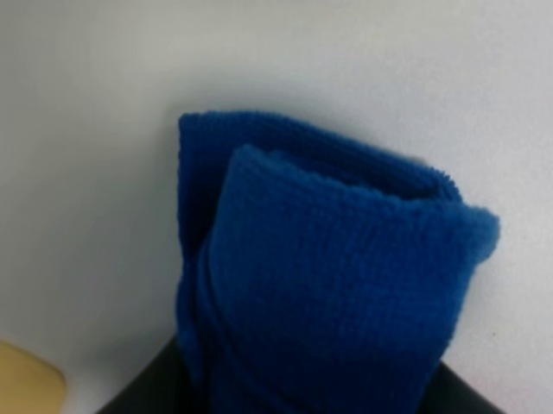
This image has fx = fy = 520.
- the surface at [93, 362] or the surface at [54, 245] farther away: the surface at [54, 245]
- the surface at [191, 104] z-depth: 5.1 inches
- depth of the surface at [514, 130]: 5.1 inches
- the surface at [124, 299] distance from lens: 5.6 inches
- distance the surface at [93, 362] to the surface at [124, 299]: 1.2 inches
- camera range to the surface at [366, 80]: 5.0 inches
